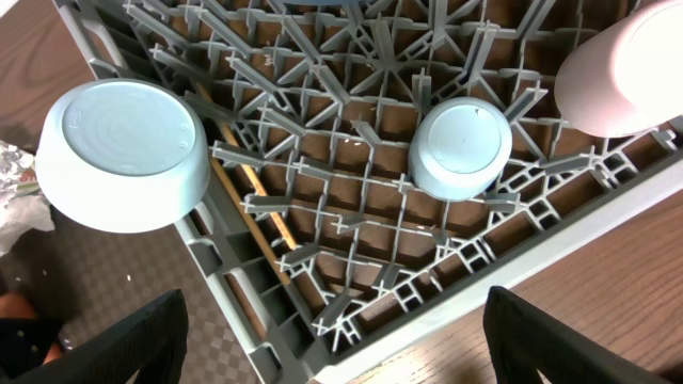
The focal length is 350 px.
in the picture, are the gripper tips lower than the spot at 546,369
No.

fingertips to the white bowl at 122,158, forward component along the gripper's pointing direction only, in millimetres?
~143 millimetres.

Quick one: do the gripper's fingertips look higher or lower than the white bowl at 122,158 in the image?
Lower.

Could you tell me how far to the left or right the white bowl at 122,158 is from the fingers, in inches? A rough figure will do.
Left: 6 inches.

